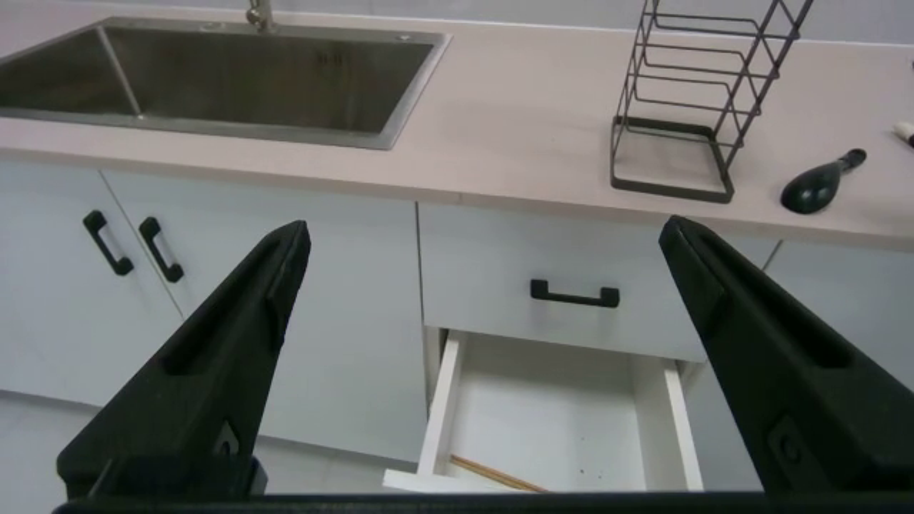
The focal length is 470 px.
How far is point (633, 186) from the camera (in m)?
0.471
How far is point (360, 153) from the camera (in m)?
0.521
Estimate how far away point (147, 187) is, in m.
0.552
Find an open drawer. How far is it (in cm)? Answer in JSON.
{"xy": [564, 421], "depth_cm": 72.5}
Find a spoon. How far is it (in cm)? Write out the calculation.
Position in the image: (821, 179)
Edges: (817, 165), (833, 198)
Size in the image = √((833 − 817)² + (198 − 165)²) = 37 px
Physical size ≈ 3.6 cm
Depth = focal length × physical size / size in the image = 470 × 3.6 / 37 = 45.7 cm
